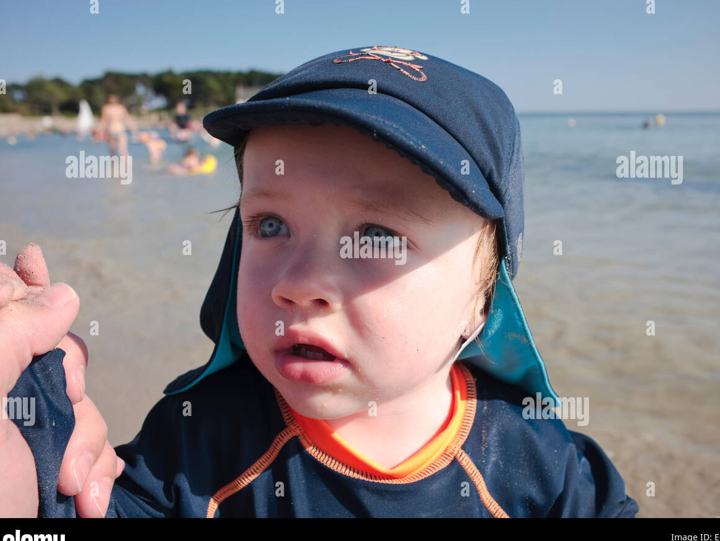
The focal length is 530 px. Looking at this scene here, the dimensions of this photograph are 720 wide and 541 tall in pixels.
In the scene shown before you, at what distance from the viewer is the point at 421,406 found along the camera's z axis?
1.45m

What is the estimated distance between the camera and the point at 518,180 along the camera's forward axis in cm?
138

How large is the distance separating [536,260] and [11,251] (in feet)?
15.6

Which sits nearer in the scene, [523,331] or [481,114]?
[481,114]

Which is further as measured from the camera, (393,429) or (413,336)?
(393,429)

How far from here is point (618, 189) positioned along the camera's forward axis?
8.81m

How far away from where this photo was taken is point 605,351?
10.2ft

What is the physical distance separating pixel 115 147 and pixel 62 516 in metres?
15.5

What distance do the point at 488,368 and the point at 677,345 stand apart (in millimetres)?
2143

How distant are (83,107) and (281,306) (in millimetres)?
34119

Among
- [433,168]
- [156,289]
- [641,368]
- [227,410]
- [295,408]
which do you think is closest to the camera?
[433,168]

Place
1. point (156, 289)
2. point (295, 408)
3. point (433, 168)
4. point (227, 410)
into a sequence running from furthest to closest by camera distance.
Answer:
point (156, 289) > point (227, 410) > point (295, 408) > point (433, 168)

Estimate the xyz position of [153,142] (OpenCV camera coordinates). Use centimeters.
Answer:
(-614, -380, 1600)

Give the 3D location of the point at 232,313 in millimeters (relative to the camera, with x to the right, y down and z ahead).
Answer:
(-363, 123, 1521)

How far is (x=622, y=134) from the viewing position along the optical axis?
88.5 feet

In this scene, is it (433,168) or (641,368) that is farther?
(641,368)

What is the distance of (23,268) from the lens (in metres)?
1.04

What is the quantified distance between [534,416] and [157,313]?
2871 millimetres

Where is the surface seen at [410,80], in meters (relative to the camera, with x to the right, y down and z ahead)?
(0.11, -0.42, 1.18)

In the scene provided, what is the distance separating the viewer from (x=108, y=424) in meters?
2.56

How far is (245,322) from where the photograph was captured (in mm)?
1232

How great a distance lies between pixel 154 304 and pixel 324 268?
10.1 feet

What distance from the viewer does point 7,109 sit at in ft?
161
